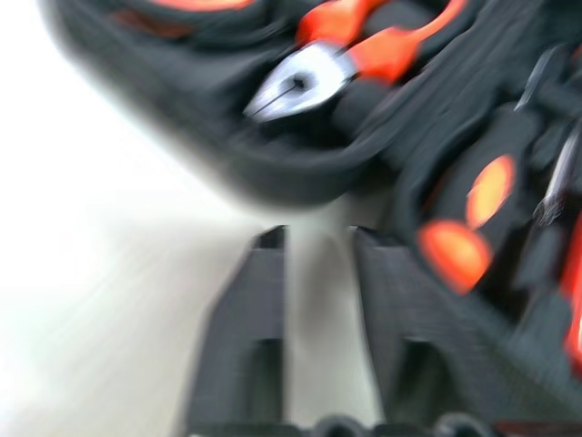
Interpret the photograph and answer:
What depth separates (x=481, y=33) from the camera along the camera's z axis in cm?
14.2

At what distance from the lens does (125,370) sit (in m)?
0.086

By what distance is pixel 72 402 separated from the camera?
0.080 m

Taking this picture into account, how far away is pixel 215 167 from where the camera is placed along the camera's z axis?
119 mm

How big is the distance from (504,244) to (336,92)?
0.065 m

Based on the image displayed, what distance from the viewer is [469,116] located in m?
0.121

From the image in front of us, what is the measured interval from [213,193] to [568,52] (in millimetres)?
172

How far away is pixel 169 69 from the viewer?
104mm

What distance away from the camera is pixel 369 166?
107 mm

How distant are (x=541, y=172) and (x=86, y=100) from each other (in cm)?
15.5

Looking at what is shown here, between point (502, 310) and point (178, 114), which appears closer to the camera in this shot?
point (502, 310)

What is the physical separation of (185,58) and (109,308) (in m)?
0.076

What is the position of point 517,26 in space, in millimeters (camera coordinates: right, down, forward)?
(98, -83, 151)

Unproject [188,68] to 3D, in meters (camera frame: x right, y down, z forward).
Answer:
(-0.030, -0.045, 0.107)

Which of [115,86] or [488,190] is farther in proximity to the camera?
[115,86]

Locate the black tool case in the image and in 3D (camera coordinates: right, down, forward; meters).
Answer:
(300, 174), at (0.003, -0.012, 0.098)

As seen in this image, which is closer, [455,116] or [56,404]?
[56,404]

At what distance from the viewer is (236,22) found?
0.387 feet
